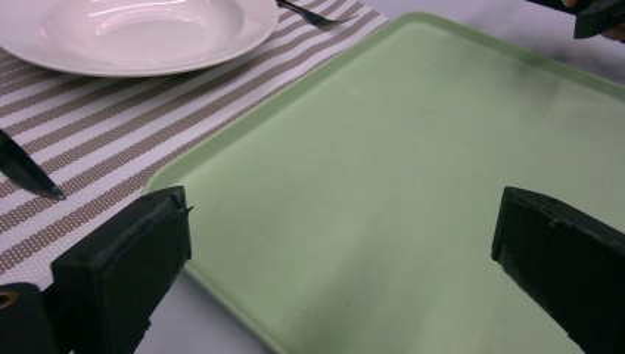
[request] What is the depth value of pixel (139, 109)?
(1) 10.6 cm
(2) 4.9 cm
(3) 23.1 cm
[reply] (3)
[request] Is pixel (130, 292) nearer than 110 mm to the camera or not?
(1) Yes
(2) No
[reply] (1)
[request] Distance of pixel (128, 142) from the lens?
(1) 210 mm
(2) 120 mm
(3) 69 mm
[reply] (1)
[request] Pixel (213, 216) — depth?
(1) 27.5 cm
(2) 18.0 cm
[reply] (2)
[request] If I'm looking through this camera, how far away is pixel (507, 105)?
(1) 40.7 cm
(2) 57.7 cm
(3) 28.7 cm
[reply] (3)
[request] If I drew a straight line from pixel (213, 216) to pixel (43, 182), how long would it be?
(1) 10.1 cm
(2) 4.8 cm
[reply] (1)
